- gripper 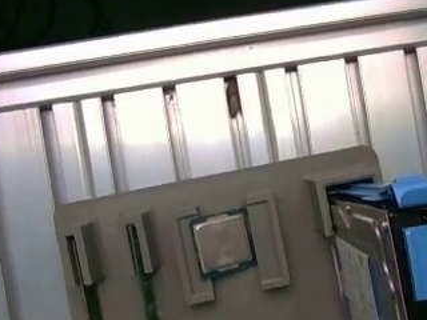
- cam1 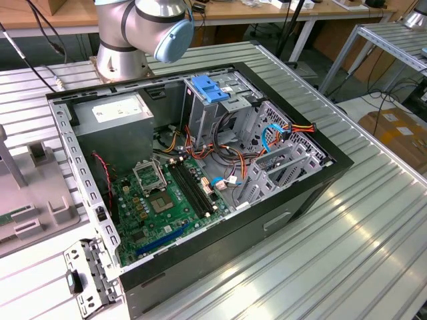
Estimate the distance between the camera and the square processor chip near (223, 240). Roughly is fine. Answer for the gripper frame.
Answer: Roughly 13 inches.
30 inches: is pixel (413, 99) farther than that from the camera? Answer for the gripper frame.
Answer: nope
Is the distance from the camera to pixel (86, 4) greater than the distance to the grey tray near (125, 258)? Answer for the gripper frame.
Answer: yep
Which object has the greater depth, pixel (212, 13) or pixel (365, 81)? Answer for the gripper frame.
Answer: The farther one is pixel (212, 13).
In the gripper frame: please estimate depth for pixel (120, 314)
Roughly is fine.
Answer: Around 13 inches.
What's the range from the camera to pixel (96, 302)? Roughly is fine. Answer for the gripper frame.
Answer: Close to 13 inches.
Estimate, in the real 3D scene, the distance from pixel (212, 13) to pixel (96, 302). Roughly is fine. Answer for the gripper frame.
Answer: Somewhere around 38 inches.
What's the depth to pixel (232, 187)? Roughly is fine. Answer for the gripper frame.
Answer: Around 13 inches.
